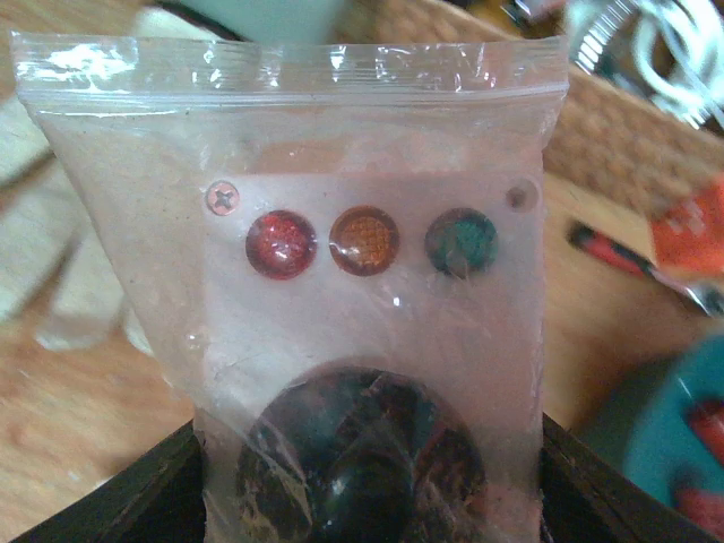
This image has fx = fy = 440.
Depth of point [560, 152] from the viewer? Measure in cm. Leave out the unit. 30.6
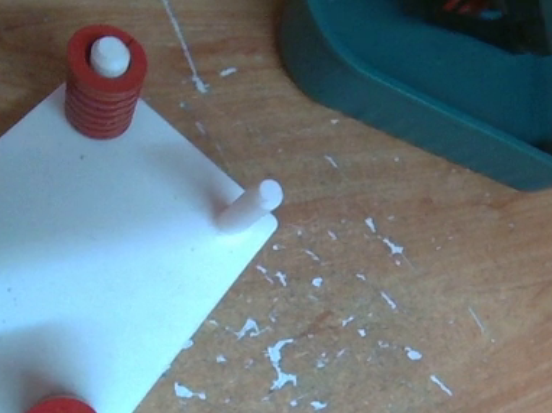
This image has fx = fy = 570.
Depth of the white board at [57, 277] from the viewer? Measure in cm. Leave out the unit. 25.5
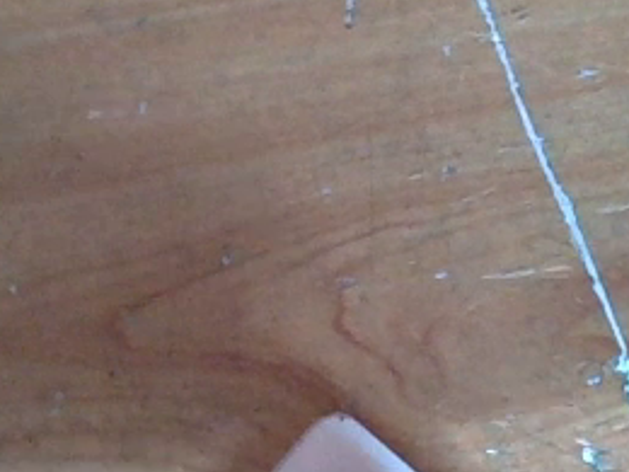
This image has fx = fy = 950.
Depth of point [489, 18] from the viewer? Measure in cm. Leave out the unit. 18.2
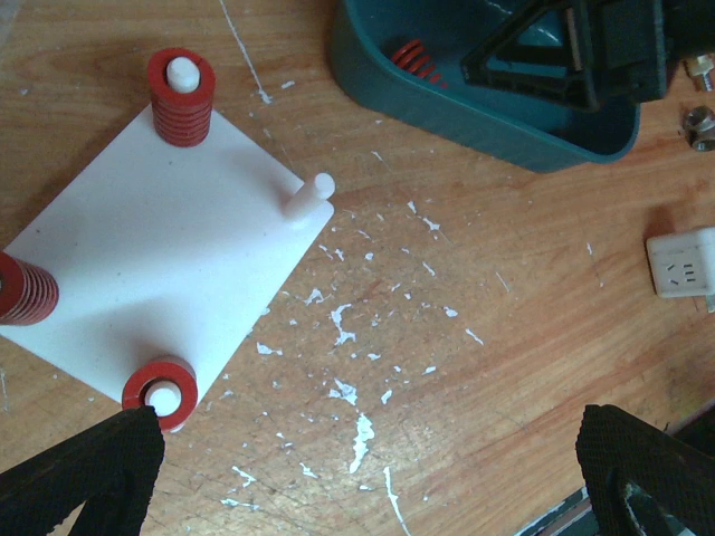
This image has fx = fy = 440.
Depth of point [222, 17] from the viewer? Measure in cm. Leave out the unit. 27.8
